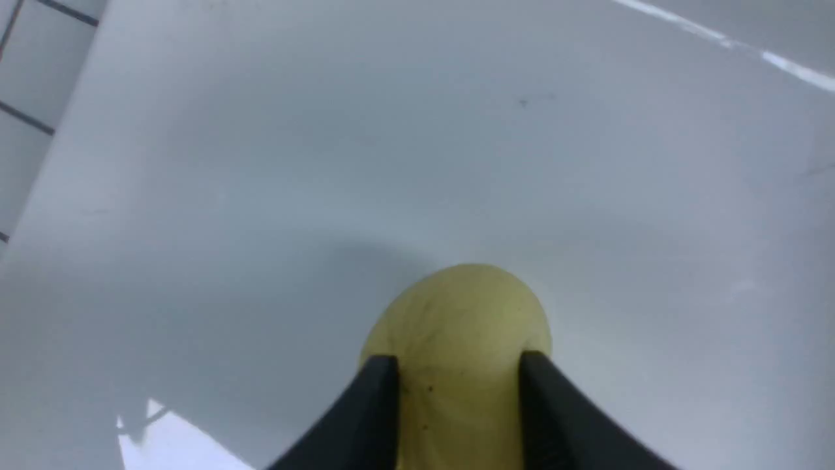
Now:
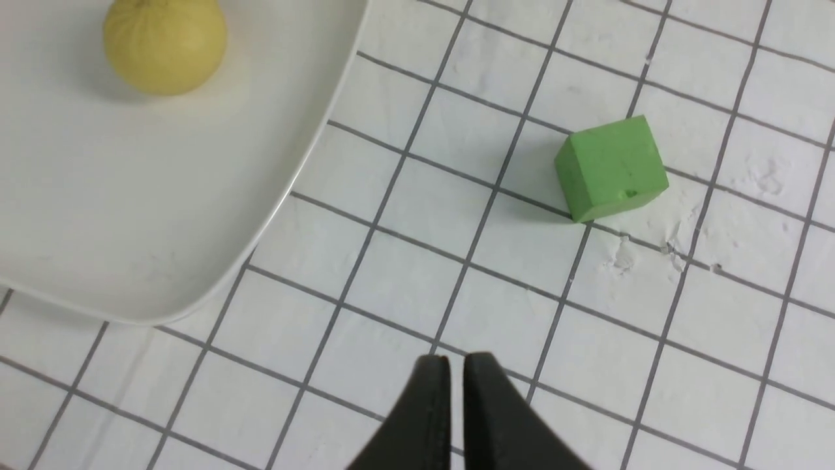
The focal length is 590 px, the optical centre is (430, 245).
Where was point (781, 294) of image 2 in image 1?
out of view
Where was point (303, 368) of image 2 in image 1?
out of view
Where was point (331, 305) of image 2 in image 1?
out of view
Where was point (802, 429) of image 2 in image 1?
out of view
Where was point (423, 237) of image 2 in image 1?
out of view
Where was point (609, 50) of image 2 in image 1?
out of view
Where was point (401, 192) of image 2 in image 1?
out of view
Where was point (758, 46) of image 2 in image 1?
out of view
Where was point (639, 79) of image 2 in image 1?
out of view
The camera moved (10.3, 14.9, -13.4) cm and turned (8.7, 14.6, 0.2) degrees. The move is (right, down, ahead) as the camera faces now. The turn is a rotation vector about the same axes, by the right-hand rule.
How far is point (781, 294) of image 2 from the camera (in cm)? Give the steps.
Match in image 1: out of view, so can't triangulate
Depth by eye ≈ 28.1 cm
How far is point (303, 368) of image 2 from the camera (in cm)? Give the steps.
Match in image 1: out of view, so can't triangulate
Depth by eye ≈ 27.5 cm
